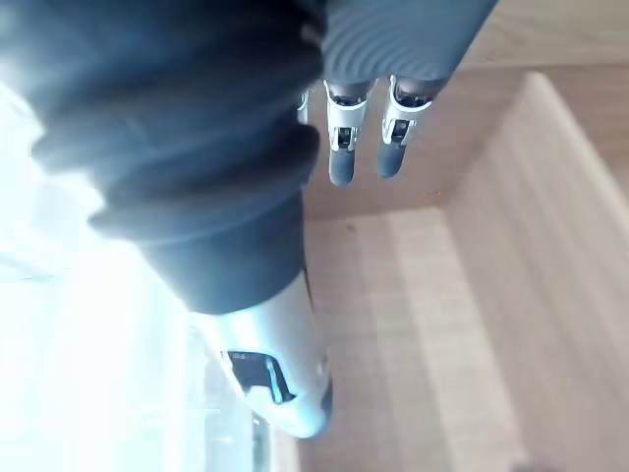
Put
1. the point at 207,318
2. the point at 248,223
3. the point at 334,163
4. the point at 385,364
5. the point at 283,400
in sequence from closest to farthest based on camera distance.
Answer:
1. the point at 248,223
2. the point at 207,318
3. the point at 283,400
4. the point at 334,163
5. the point at 385,364

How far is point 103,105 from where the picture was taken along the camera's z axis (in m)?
0.043

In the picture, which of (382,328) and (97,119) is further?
(382,328)

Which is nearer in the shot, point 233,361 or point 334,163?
point 233,361

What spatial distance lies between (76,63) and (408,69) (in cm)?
7.3

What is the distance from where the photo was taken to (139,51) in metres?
0.039

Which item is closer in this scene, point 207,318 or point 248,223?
point 248,223

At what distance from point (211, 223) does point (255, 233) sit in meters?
0.011

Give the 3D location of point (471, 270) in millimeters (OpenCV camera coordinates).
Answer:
(263, 37, 473)

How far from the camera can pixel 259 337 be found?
0.097 m

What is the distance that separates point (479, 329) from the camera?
47.5 cm

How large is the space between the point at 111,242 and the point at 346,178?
153mm

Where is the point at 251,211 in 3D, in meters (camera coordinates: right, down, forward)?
(-0.011, -0.007, 0.061)

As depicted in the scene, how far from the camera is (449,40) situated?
7.2 cm

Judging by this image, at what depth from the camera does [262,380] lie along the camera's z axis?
0.110 m

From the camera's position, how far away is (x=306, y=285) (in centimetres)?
10.1

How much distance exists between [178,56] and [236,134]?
1.4 centimetres

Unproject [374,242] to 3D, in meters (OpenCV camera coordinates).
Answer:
(0.127, -0.010, 0.547)

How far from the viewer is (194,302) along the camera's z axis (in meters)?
0.080

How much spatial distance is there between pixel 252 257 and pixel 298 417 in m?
0.087

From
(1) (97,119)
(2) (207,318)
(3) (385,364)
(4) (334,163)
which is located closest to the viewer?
(1) (97,119)

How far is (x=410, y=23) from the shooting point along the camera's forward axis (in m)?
0.068

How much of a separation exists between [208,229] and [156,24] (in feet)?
0.110
